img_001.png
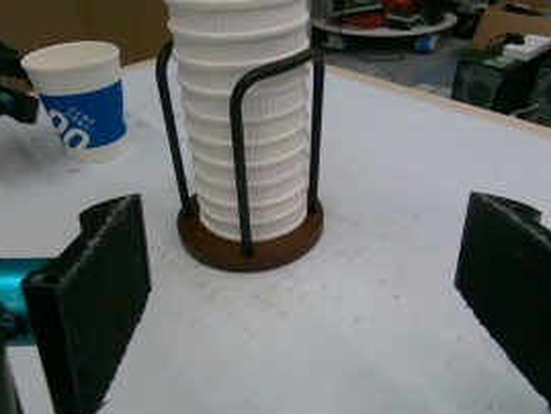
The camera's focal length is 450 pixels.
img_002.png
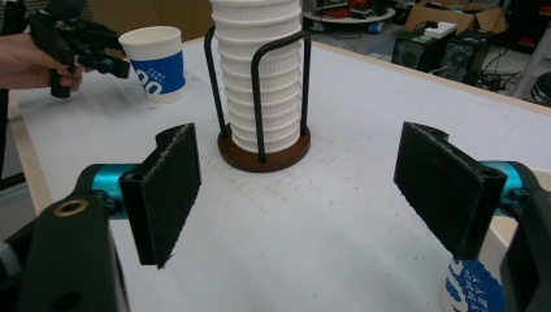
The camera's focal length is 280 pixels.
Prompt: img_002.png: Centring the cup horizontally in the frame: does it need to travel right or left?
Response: right

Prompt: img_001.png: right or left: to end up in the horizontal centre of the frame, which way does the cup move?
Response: right

